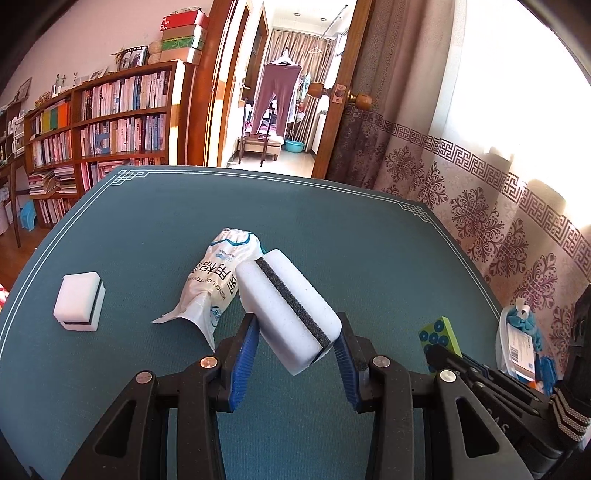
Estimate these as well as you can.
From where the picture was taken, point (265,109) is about 212.7 centimeters away.
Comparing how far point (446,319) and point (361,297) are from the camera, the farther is point (361,297).
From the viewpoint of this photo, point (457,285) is 30.7 centimeters away.
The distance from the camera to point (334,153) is 84.3 centimeters.
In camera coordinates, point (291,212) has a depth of 34.7 centimeters.
